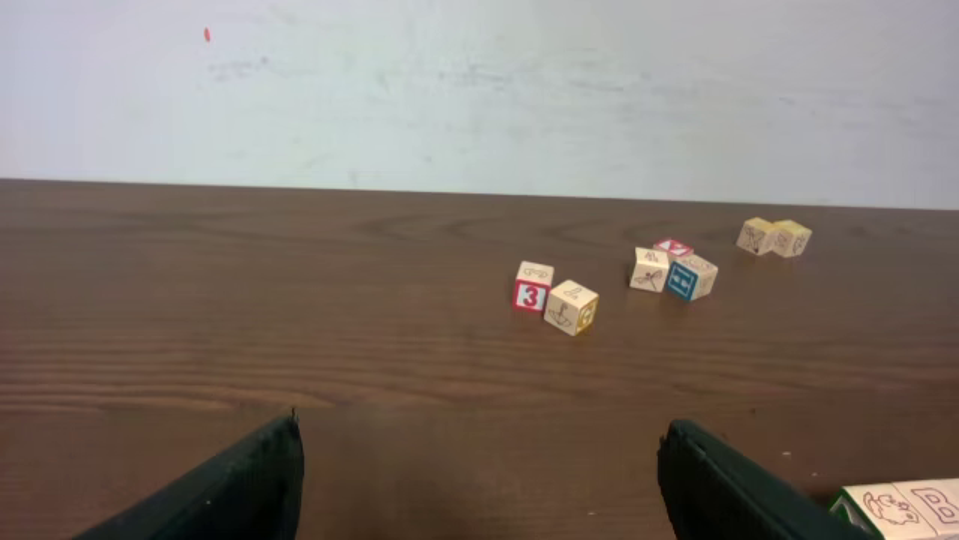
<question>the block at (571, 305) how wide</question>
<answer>1.7 in</answer>
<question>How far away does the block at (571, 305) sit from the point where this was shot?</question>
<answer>15.0 in</answer>
